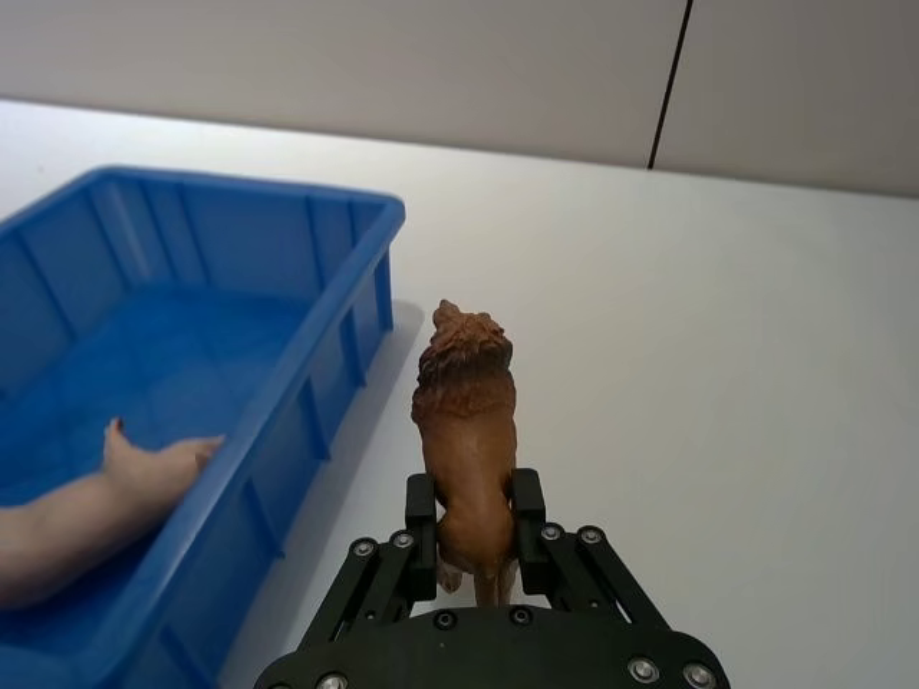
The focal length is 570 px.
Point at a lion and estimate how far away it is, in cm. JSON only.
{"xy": [461, 389], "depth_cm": 16.3}
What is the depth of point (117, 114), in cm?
58.1
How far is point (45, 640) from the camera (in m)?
0.187
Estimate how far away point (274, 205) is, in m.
0.296
